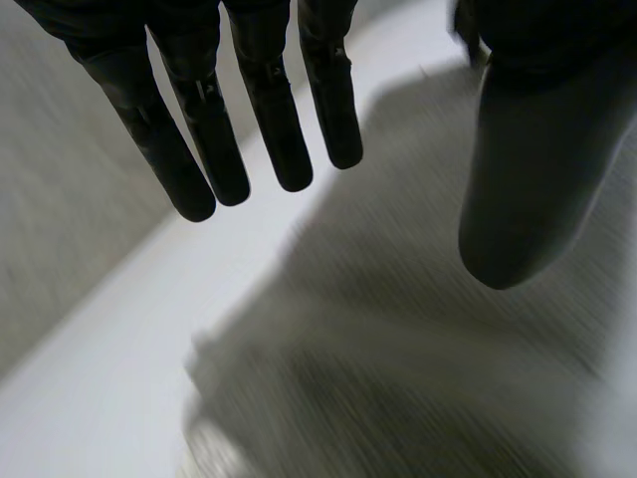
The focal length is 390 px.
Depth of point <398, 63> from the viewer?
Looks like 616 mm.
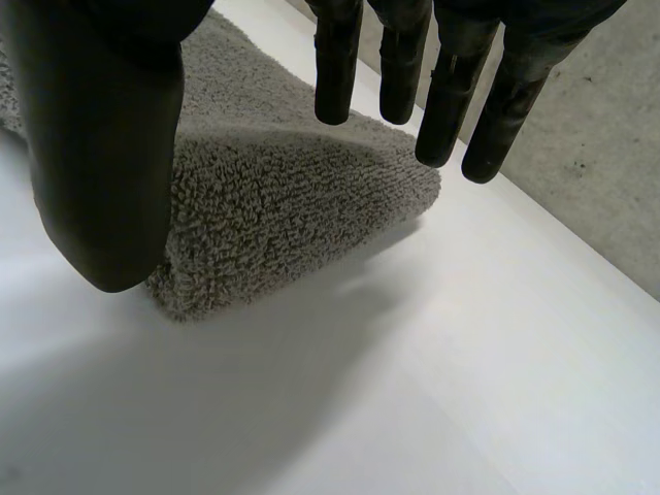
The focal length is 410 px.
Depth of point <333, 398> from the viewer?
Looks like 230 mm.
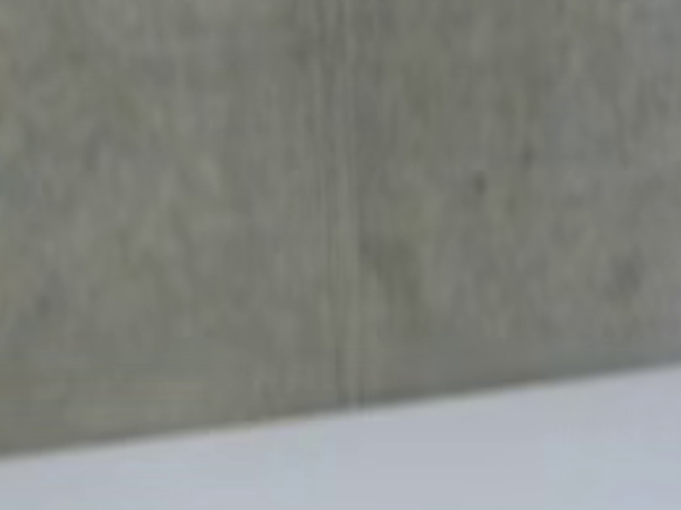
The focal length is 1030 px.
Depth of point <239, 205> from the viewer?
Looks like 691 mm.
